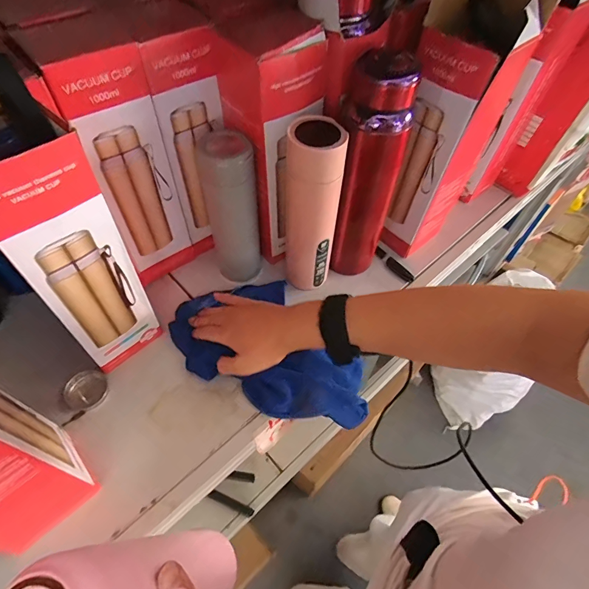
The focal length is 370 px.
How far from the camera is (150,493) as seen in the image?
0.396 metres

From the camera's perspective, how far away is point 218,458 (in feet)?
1.382

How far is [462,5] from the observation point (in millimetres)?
367

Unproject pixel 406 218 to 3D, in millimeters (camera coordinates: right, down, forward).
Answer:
(168, -113, 555)

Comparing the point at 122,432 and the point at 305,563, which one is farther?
the point at 305,563

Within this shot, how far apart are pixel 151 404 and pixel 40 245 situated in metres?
0.238

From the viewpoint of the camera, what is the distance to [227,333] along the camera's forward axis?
1.470ft

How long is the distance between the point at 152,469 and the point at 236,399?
117mm

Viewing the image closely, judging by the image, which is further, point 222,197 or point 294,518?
point 294,518

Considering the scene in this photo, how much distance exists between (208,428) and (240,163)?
0.311 m

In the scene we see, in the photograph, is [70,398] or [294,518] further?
[294,518]

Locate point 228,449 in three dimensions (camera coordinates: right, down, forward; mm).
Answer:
(-76, 179, 428)

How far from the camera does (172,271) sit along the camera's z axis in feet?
1.847

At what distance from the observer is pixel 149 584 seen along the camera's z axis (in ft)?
0.681

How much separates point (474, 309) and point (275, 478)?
740mm

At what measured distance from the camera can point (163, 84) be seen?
37.8cm

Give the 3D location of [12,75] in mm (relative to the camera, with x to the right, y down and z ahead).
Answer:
(-204, -158, 267)

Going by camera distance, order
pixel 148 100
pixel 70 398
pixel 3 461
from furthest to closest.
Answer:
pixel 70 398 → pixel 148 100 → pixel 3 461

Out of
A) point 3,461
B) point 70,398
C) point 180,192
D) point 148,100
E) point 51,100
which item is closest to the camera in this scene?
point 3,461

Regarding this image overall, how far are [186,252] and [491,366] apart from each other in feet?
1.418

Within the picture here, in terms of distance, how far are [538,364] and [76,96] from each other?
46.3cm

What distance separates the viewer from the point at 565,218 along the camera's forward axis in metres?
1.427

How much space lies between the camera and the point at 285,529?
1.186 m
